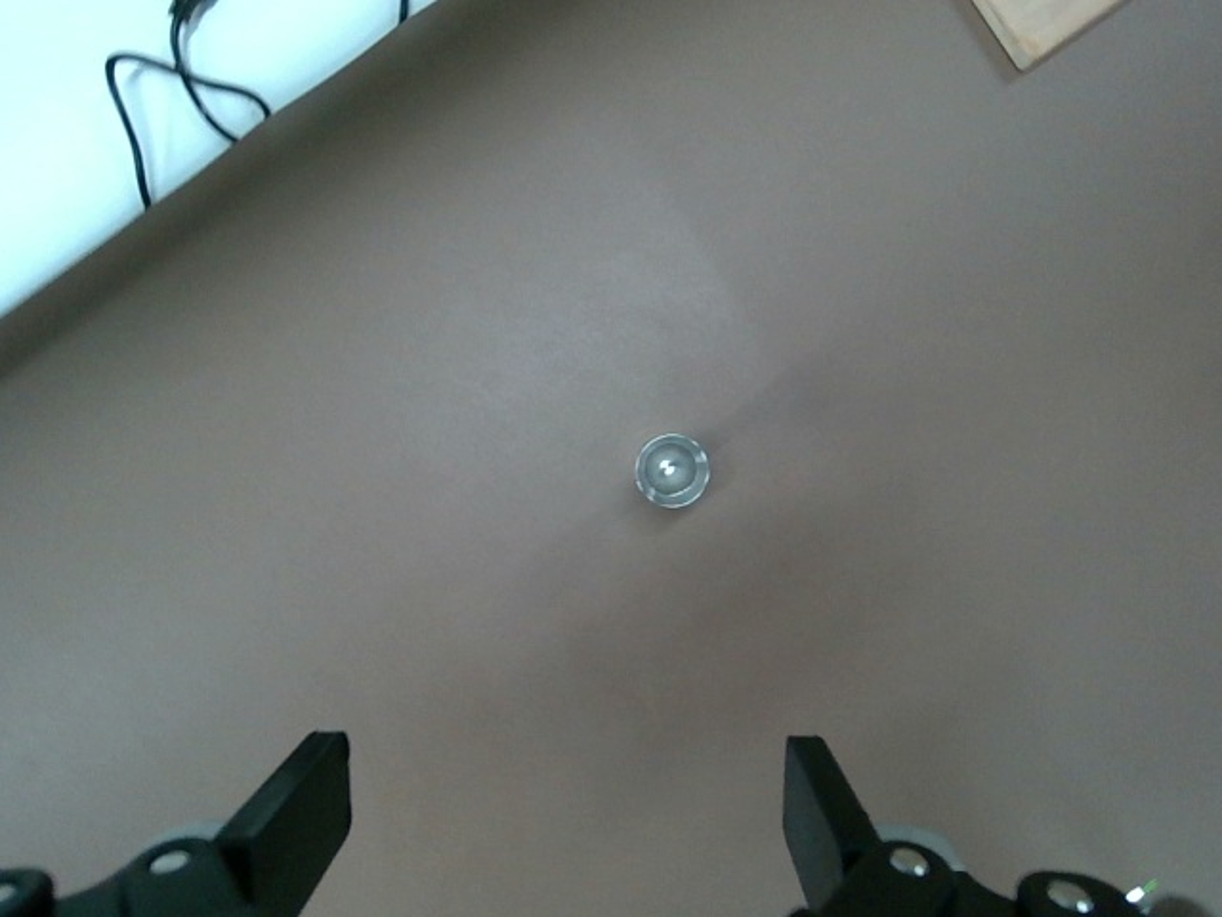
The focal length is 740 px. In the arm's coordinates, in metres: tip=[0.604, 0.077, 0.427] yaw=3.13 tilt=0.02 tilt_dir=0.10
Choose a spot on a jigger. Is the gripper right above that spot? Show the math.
Jigger: pixel (673, 472)
Going straight down, the gripper lands at: (617, 495)
Offset right in the picture ≈ 0.045 m
Offset up in the picture ≈ 0.017 m
Picture right, in the arm's axes = (cos(yaw), sin(yaw)) = (cos(3.13), sin(3.13)) = (-1.000, 0.012)
Picture up, in the arm's axes = (-sin(yaw), cos(yaw)) = (-0.012, -1.000)
Move = offset right × picture right + offset up × picture up = 0.045 × (-1.000, 0.012) + 0.017 × (-0.012, -1.000) = (-0.045, -0.016) m
Goal = tip + move = (0.604, 0.077) + (-0.045, -0.016) = (0.559, 0.061) m
Length of the move = √((-0.045)² + (-0.016)²) = 0.048 m
Lined up (within 0.02 m)? 0.048 ≥ 0.02, so no
